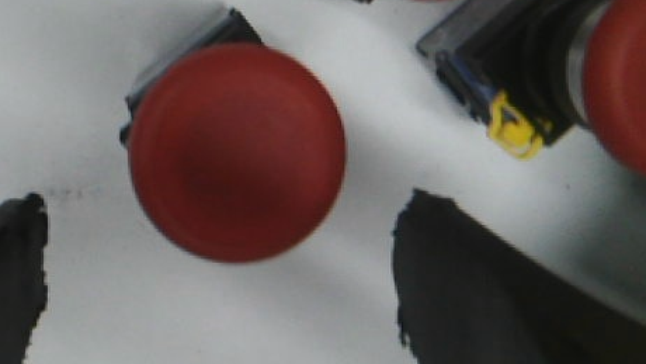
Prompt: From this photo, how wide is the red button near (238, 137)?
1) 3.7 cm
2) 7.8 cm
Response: 1

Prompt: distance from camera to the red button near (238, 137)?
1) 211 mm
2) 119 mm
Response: 2

